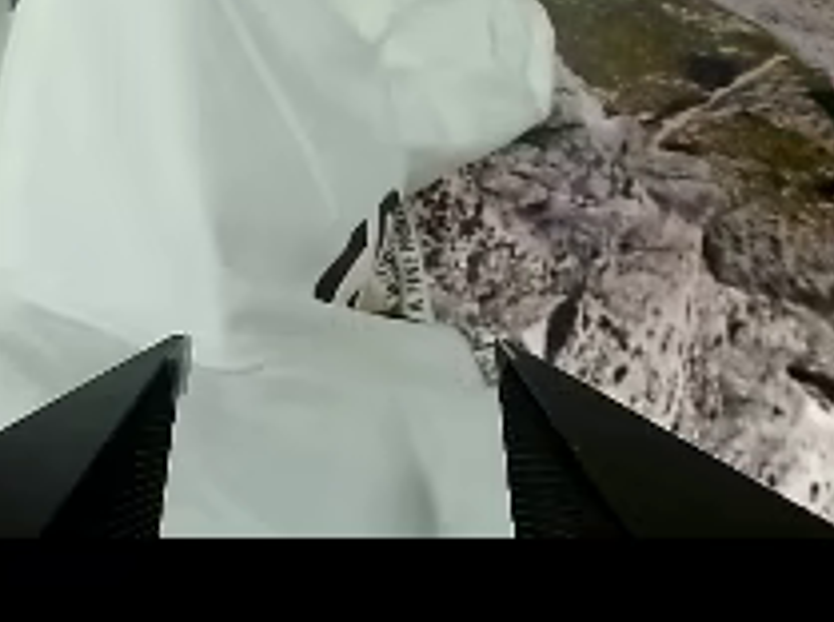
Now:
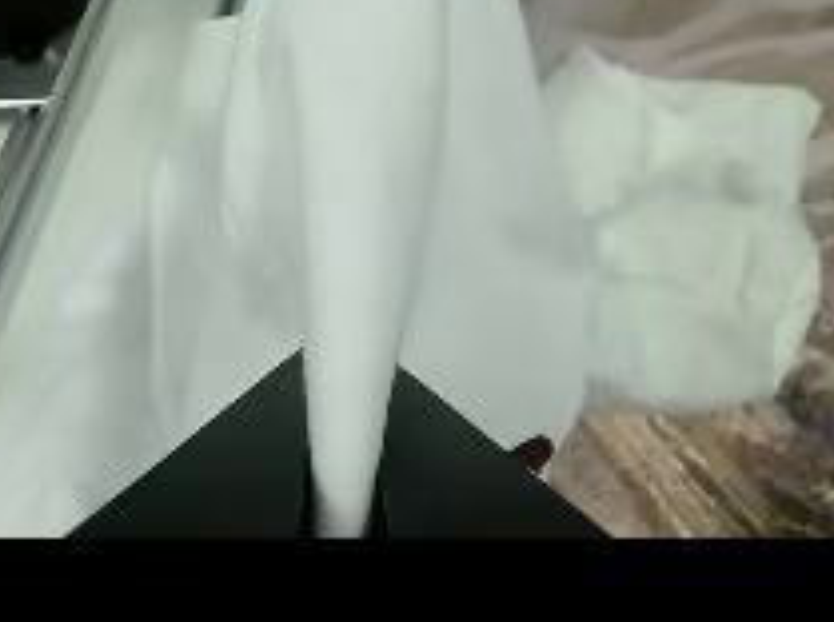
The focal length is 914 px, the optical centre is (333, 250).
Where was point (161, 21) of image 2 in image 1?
out of view
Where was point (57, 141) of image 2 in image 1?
out of view
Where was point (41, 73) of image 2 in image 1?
out of view
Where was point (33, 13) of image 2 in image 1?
out of view
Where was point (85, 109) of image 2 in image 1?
out of view
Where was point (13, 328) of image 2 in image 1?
out of view
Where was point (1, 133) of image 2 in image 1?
out of view
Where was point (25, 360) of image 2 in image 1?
out of view
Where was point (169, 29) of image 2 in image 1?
out of view
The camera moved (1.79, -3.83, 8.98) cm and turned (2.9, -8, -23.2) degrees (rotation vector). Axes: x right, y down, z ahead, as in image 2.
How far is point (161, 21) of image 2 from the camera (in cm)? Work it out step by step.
In image 1: out of view, so can't triangulate
Depth by eye ≈ 62.0 cm
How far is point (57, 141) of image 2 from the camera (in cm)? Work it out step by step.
In image 1: out of view, so can't triangulate
Depth by eye ≈ 56.1 cm
